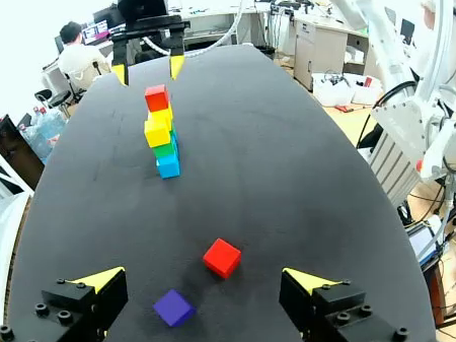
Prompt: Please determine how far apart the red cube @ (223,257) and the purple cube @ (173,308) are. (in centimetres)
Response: That's roughly 7.7 centimetres.

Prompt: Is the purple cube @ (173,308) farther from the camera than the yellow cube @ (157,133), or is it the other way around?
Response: Probably the yellow cube.

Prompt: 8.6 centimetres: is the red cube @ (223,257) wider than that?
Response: No.

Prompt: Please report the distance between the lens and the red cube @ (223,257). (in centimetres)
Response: It's about 22.4 centimetres away.

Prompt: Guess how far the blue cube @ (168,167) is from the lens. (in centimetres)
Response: Looks like 32.5 centimetres.

